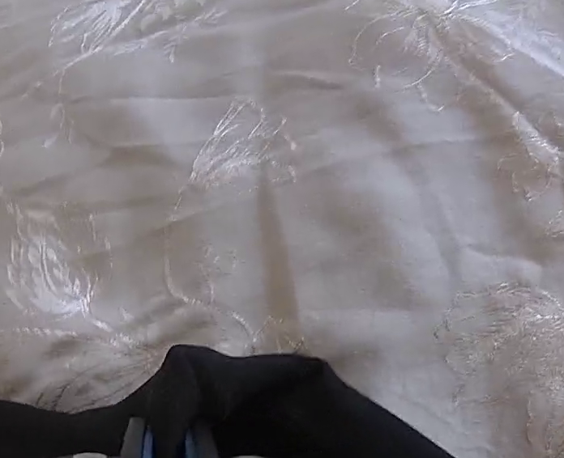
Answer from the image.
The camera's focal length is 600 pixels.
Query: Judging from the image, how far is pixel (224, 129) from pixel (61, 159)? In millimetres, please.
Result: about 80 mm
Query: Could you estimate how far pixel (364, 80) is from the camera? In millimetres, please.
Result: about 229 mm
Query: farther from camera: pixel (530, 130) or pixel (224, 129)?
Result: pixel (224, 129)
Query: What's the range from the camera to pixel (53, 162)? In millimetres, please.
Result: about 260 mm
